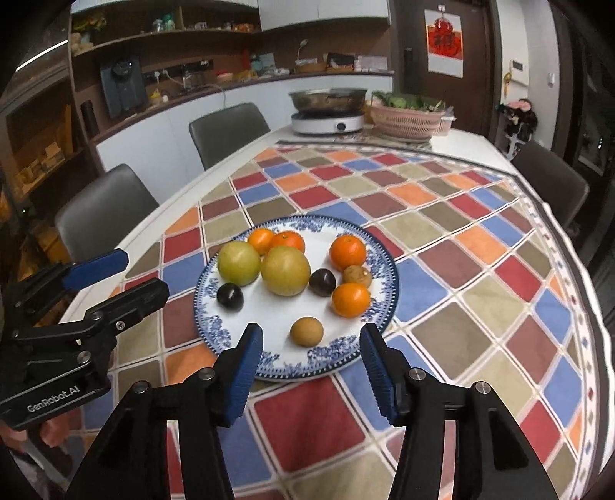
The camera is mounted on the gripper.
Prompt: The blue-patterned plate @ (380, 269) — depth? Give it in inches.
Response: 9.5 inches.

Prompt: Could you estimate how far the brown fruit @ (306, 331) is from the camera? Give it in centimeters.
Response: 18.7 centimeters.

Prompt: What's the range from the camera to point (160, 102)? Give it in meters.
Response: 0.950 meters.

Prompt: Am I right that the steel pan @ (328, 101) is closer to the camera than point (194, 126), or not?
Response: Yes.

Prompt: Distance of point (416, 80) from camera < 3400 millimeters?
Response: Yes.

